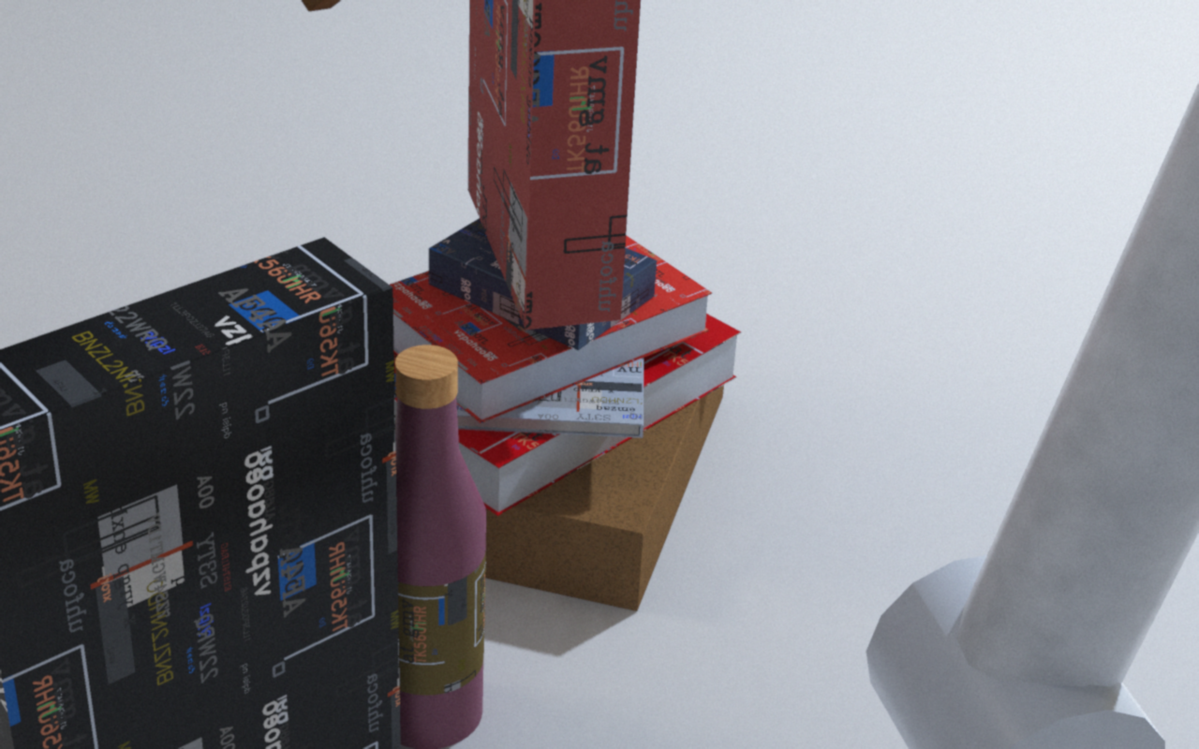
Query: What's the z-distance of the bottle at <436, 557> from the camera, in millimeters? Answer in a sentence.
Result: I'd estimate 951 millimetres.
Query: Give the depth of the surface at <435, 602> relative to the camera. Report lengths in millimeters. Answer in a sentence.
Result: I'd say 967 millimetres.
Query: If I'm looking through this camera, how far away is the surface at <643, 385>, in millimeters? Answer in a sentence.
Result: It's 1138 millimetres away.
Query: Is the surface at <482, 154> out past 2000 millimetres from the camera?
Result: no
